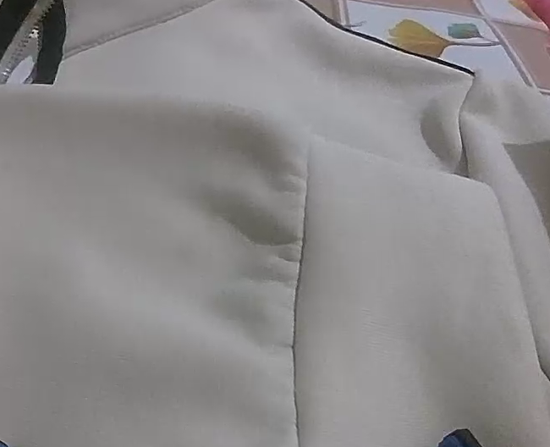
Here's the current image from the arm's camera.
Distance, pixel (x=362, y=293) to pixel (x=485, y=388)?
1) 17.2 cm 2) 8.3 cm 3) 4.0 cm 4) 35.5 cm
Answer:
3) 4.0 cm
How far is pixel (x=392, y=310) from me, looking through this camera?
1) 13.1 cm 2) 22.3 cm
Answer:
1) 13.1 cm
Now find how far pixel (x=546, y=284) is from pixel (x=280, y=221).
1) 8.9 cm 2) 17.3 cm
Answer:
1) 8.9 cm
Tell me the distance from the viewpoint to pixel (x=142, y=278).
1) 19.9 cm 2) 10.0 cm 3) 14.1 cm 4) 28.0 cm
Answer:
3) 14.1 cm
Tell me: pixel (x=485, y=388) or pixel (x=280, y=221), which is nearer the camera?
1) pixel (x=485, y=388) 2) pixel (x=280, y=221)
Answer:
1) pixel (x=485, y=388)
